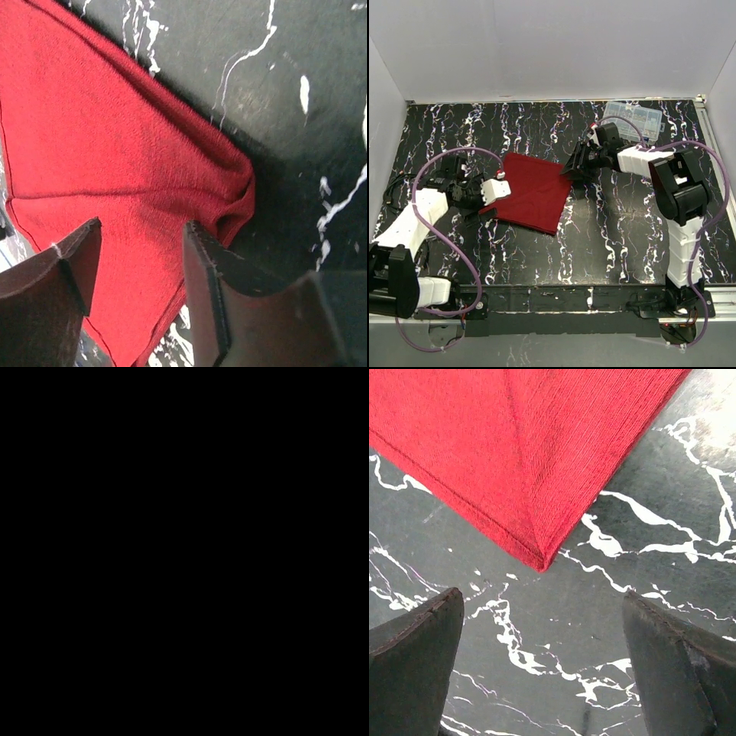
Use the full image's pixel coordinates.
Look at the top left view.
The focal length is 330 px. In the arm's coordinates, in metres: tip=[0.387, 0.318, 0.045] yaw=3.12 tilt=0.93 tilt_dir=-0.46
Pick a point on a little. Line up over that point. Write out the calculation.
Little: at (232, 203)
Going straight down, the gripper lands at: (167, 212)
Error right in the picture: about 0.036 m
Error up in the picture: about 0.022 m
Picture right, in the arm's axes = (cos(yaw), sin(yaw)) = (cos(3.12), sin(3.12)) = (-1.000, 0.022)
Picture up, in the arm's axes = (-sin(yaw), cos(yaw)) = (-0.022, -1.000)
Move = error right * picture right + error up * picture up = 0.036 * (-1.000, 0.022) + 0.022 * (-0.022, -1.000) = (-0.036, -0.021) m
Goal = tip + move = (0.387, 0.318) + (-0.036, -0.021) = (0.351, 0.297) m
Distance to move = sqrt((-0.036)^2 + (-0.021)^2) = 0.042 m
Lined up to begin with (within 0.02 m)? 0.042 >= 0.02, so no
